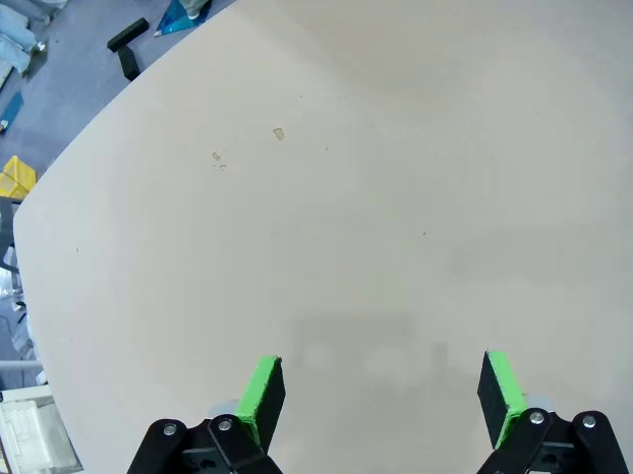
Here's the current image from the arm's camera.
**Question:** Of pixel (486, 65) and pixel (162, 166), is the latter farther from the camera? True or false?
**Answer:** true

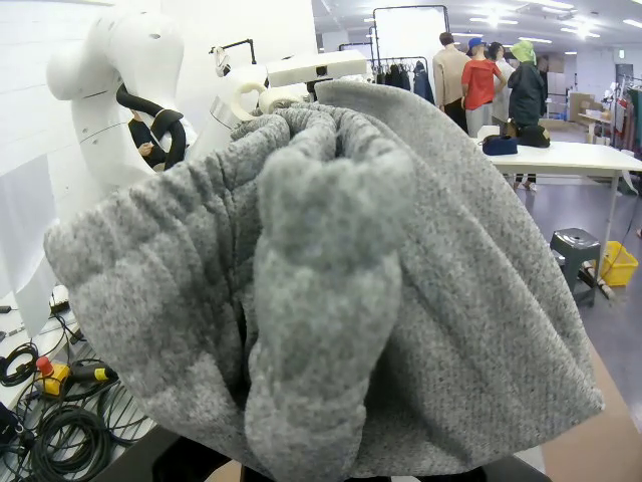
**Question:** Of pixel (310, 33) and pixel (61, 147), is the latter farther from the camera? True or false?
**Answer:** false

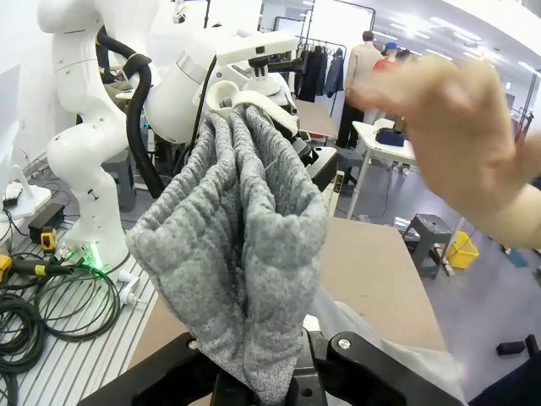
**Question:** Of pixel (445, 357) and pixel (195, 17), is the latter farther from the camera? True or false?
**Answer:** true

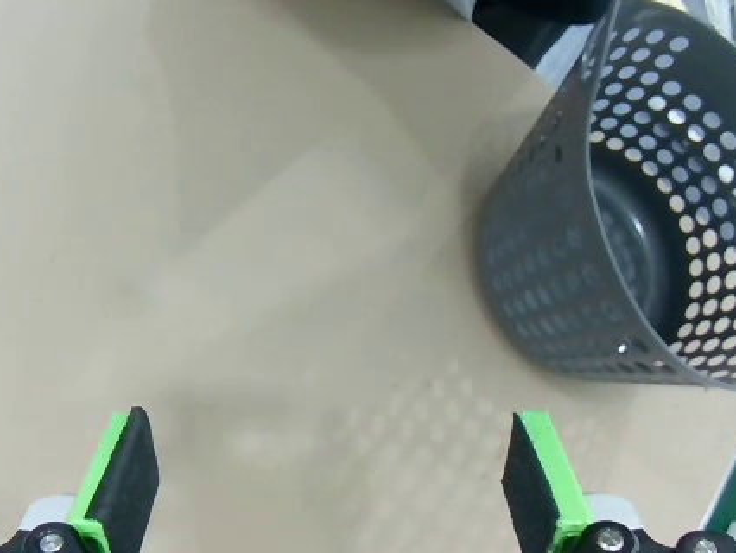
**Question:** Of pixel (666, 436) and pixel (173, 303), is the latter farther from the camera? True or false?
**Answer:** false

